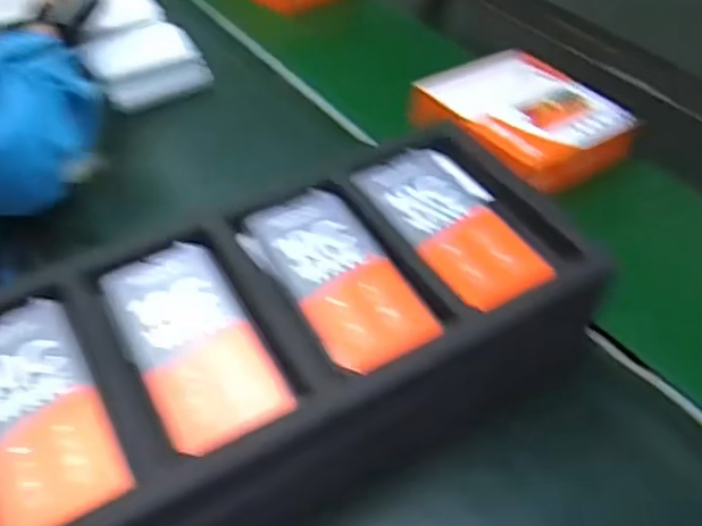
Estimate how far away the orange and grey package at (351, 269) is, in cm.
50.6
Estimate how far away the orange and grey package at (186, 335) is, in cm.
46.9
